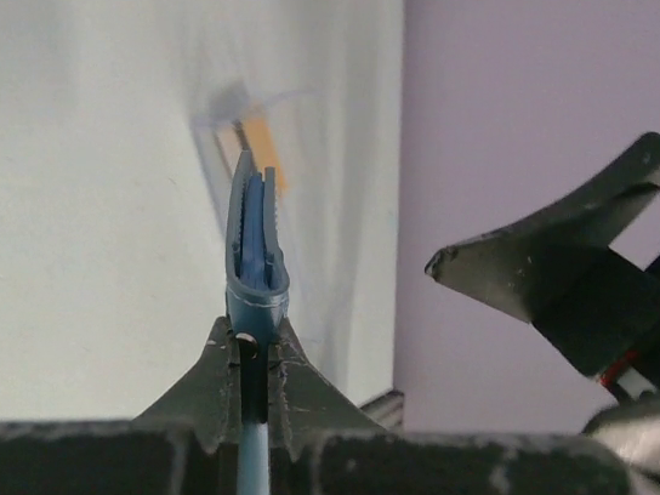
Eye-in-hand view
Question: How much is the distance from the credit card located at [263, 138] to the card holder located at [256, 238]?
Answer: 334 mm.

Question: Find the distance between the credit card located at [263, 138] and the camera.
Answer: 449 mm.

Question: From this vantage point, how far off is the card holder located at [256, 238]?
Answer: 129 mm.

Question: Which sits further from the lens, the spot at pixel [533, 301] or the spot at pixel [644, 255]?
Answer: The spot at pixel [644, 255].

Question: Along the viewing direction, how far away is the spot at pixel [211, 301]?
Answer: 413 mm.

